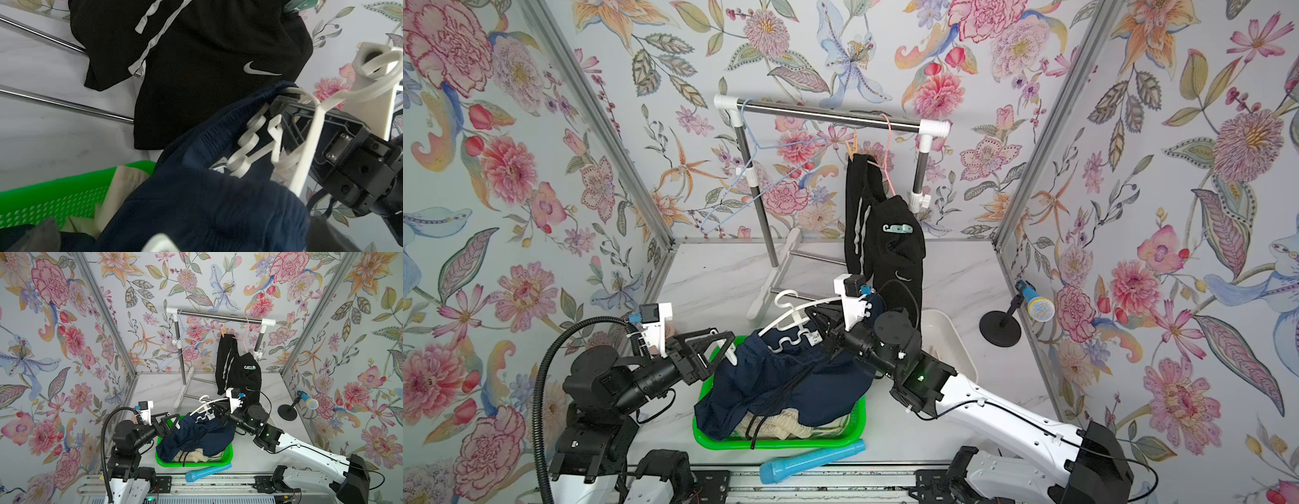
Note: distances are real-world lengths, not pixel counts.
Find the distance between the spot at column 226, row 120 and the spot at column 103, row 58. Tell me briefly.
~36.3 cm

Give me the difference in range between the spot at column 103, row 58 and the spot at column 226, row 120, the first being farther. Tell me briefly.
Something like 25.0 cm.

What distance separates the spot at column 255, row 41 from the spot at column 43, row 201? Tell me briefly.
It's about 35.6 cm.

Can you tell how far the spot at column 18, row 170 is from the camera? Tell me briefly.
The depth is 35.4 cm.

